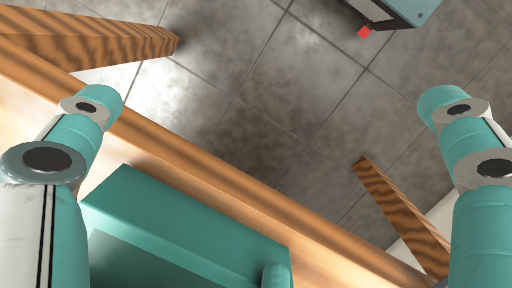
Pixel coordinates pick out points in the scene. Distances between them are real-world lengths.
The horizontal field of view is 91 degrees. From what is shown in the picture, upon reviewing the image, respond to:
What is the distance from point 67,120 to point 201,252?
5.26 inches

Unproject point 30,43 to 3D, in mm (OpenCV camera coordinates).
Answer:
(-285, -127, 321)

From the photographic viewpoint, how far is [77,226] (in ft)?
0.236

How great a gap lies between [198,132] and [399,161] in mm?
836

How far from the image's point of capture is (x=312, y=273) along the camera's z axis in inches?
10.75

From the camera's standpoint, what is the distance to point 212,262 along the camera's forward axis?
0.191m

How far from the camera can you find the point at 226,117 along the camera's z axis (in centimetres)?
99.9

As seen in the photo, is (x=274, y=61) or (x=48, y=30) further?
(x=274, y=61)

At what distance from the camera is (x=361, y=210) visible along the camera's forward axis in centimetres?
115.0

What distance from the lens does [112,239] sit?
18.3 centimetres

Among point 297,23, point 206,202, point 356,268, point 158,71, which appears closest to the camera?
point 206,202

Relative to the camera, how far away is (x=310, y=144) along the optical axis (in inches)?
40.72

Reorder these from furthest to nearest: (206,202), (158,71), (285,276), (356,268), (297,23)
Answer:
(158,71) > (297,23) > (356,268) > (206,202) > (285,276)

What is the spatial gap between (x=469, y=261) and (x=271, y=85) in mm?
921

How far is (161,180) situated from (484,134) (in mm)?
224

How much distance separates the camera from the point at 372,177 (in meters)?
0.917

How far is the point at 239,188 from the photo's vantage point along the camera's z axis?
26.0 cm

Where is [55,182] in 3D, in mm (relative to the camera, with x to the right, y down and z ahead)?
(-61, 12, 77)

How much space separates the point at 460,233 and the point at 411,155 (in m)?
1.135

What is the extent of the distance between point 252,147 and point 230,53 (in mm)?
372

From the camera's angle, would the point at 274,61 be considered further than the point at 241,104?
No

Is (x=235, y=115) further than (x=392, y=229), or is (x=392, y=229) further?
(x=392, y=229)

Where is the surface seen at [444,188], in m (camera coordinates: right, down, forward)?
(0.815, 0.192, 1.098)
